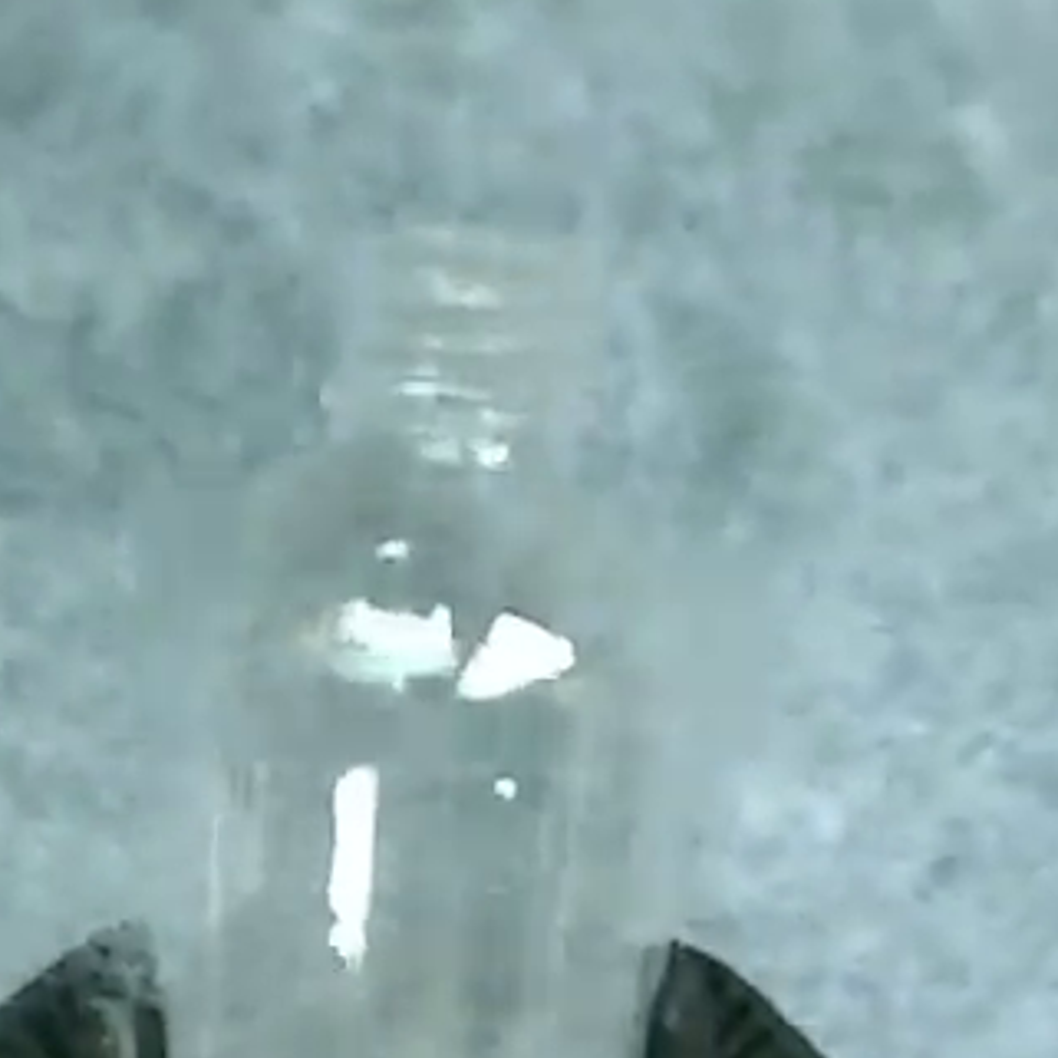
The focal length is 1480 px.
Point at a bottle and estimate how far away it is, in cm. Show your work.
Pixel: (472, 667)
Endpoints: (215, 853), (631, 897)
Span in pixels = √((631 - 215)² + (897 - 853)²) = 418 px
Real span ≈ 3.7 cm
Depth = focal length · real span / span in pixels = 1480 · 3.7 / 418 = 13.1 cm
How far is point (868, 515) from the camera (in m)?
0.126
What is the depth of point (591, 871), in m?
0.132
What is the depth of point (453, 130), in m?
0.115
